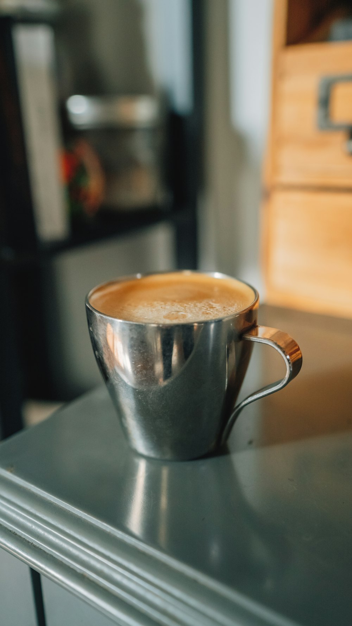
- Not the length, the width: how wide is the mug handle at pixel (287, 356)? Round it. Reply in plain English.
- The mug handle at pixel (287, 356): about 0.03 m.
- Not the length, the width: how wide is the silver mug? Round it. Reply in plain English.
- The silver mug: about 0.08 m.
- What's the distance between the silver mug at pixel (181, 375) and the brown liquid at pixel (172, 298)? Round it. Reply in plain English.
- The distance is about 0.06 m.
- Give me a length estimate for the mug rim. Round it. Reply in plain English.
- Looks like 0.09 m.
- The silver mug and the brown liquid: which of them is farther from the lens? Reply in plain English.
- The brown liquid.
- Could you tell me how long the brown liquid is in the real world? Round it. Reply in plain English.
- 0.08 m, roughly.
- I need to know which is nearer the camera, the mug rim or the mug handle at pixel (287, 356). Reply in plain English.
- The mug handle is closer to the camera.
